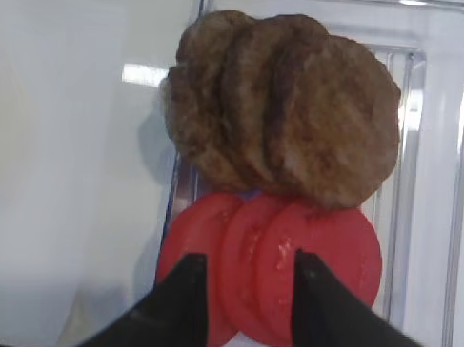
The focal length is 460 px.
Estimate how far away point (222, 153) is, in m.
0.216
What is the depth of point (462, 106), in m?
0.275
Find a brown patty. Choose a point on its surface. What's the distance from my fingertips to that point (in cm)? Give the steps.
Where the fingertips would meet: pixel (249, 287), depth ≈ 12.2 cm
Brown patty: pixel (332, 122), depth ≈ 22.4 cm
Forward = object depth - fingertip depth = 22.4 - 12.2 = 10.2 cm
Right of the fingertips ≈ 3.9 cm
Down from the fingertips ≈ -5.9 cm
Straight-line distance = sqrt(forward^2 + right^2 + down^2) = sqrt(10.2^2 + 3.9^2 + (-5.9)^2) = 12.4 cm
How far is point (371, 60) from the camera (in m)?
0.235
